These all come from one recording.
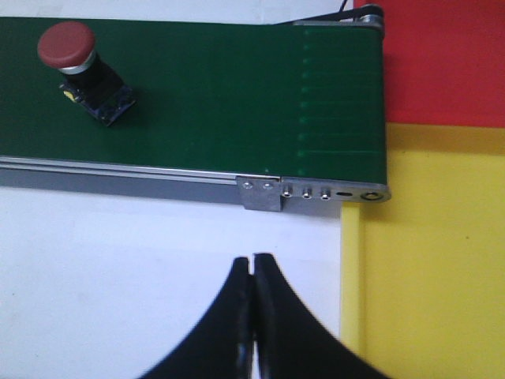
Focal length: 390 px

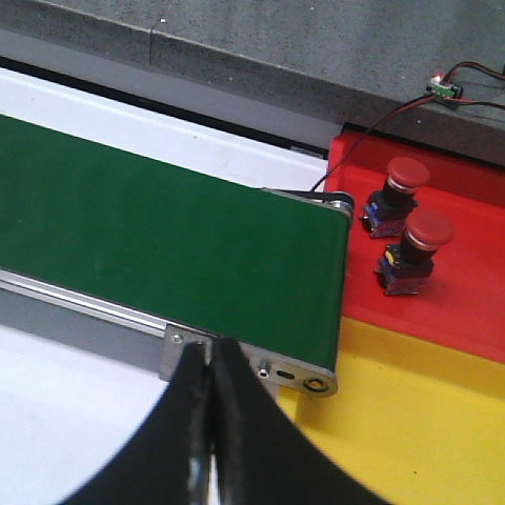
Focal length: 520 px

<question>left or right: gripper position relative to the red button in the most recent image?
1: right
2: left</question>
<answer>2</answer>
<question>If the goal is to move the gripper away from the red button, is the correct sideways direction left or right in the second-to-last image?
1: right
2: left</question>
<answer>1</answer>
